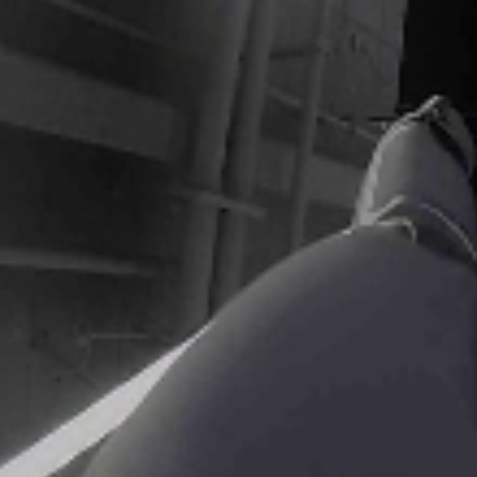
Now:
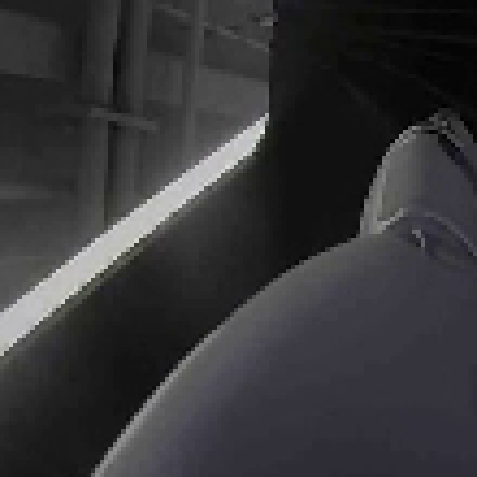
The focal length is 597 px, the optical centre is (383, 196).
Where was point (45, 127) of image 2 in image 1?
[155, 208]
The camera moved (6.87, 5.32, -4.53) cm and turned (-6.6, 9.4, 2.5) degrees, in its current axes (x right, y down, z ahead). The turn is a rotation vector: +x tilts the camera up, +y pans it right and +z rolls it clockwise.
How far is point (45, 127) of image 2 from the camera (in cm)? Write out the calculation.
Match in image 1: (155, 208)
Lens distortion: too large to triangulate
Depth ≈ 223.4 cm
